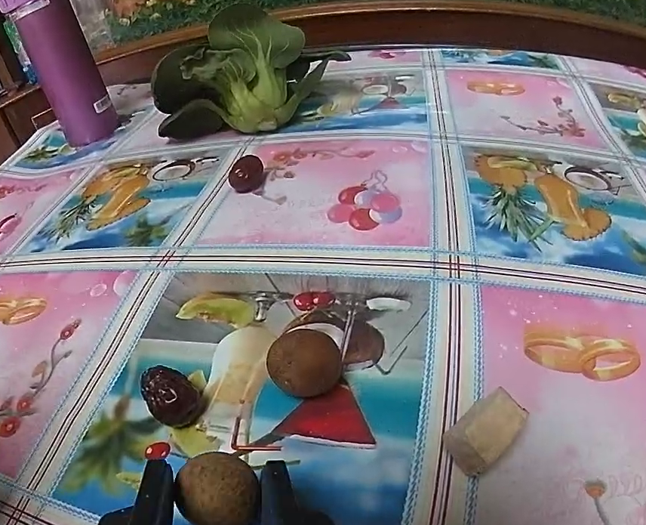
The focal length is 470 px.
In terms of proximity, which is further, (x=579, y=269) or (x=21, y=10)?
(x=21, y=10)

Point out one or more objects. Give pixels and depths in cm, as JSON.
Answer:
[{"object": "red fruit", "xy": [246, 174], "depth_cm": 27.9}, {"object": "leafy greens", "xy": [244, 69], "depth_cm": 32.4}, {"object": "purple flask", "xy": [63, 62], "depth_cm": 38.6}, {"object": "wrinkled dark date", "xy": [170, 396], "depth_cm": 14.8}]

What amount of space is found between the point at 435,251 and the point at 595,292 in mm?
79

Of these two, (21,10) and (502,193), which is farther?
(21,10)

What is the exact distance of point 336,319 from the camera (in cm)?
18.7

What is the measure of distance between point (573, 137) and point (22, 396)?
1.287 feet

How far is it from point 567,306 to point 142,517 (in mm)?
179

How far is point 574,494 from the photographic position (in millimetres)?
119

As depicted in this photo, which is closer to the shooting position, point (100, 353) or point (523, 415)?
point (523, 415)

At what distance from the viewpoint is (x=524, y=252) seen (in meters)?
0.210

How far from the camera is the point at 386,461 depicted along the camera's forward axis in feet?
0.447

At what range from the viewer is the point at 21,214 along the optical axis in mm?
329

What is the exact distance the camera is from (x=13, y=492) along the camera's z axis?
131 mm

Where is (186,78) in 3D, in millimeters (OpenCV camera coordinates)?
(-92, -139, 314)

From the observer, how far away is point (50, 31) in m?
0.363

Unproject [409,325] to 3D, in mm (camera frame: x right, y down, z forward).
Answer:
(34, 23, 181)

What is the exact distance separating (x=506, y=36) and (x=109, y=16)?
1.087m

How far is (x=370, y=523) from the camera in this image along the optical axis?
4.75 inches
